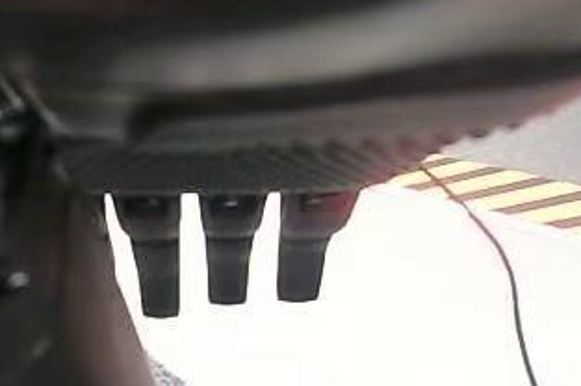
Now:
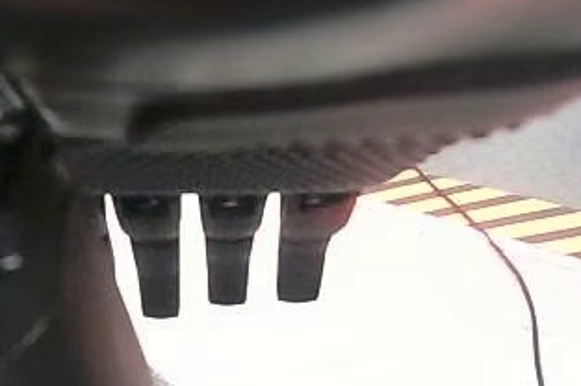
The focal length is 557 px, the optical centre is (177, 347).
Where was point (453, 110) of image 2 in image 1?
on the gripper
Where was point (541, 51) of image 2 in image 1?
on the gripper
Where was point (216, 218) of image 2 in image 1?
on the gripper
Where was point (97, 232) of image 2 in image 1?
on the gripper
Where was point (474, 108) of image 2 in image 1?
on the gripper
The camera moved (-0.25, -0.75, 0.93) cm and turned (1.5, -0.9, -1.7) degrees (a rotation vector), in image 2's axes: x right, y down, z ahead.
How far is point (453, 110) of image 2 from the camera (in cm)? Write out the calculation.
Same point in image 1: it moves with the camera, so can't triangulate
Depth ≈ 5.5 cm
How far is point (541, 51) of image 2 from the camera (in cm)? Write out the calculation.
Same point in image 1: it moves with the camera, so can't triangulate
Depth ≈ 5.1 cm
